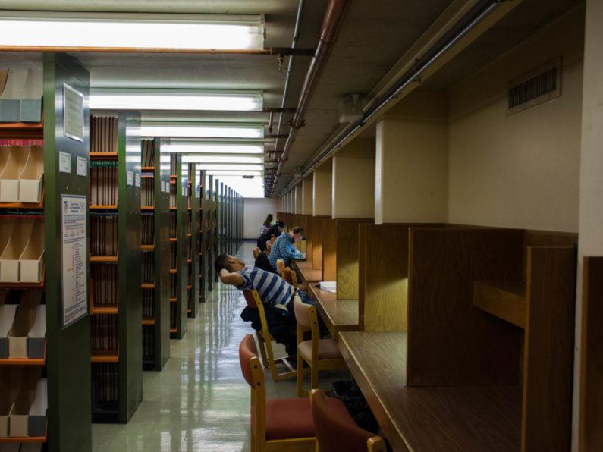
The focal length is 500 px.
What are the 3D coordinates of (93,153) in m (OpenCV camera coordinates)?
(-1.61, -0.56, 3.80)

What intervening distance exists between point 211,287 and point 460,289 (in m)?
8.33

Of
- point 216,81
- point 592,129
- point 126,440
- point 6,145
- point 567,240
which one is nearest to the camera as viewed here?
point 592,129

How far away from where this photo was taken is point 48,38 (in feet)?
8.71

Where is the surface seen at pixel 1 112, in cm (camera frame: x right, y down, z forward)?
(-161, -61, 262)

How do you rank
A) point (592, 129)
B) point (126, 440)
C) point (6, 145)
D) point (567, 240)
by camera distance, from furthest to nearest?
point (126, 440), point (6, 145), point (567, 240), point (592, 129)

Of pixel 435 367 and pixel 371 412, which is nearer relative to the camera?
pixel 435 367

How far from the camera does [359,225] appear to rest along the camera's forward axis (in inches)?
139

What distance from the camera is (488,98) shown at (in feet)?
10.1

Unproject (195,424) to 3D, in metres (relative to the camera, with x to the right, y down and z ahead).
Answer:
(-0.80, 1.50, 3.73)

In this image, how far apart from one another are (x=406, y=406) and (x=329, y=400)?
720mm

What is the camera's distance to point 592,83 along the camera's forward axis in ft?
4.54

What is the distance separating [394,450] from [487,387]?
2.24 ft

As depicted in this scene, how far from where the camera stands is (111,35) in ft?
8.81

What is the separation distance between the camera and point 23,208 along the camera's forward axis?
9.51 ft

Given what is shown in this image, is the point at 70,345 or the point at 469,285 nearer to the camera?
the point at 469,285

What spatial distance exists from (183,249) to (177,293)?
22.8 inches

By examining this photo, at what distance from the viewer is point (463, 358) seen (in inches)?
91.1

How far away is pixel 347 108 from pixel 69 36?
248cm

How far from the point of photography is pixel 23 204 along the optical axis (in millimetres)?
2651

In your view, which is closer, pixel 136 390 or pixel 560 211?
pixel 560 211

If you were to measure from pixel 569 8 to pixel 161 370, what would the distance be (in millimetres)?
4530

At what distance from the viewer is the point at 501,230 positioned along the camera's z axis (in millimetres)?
2332
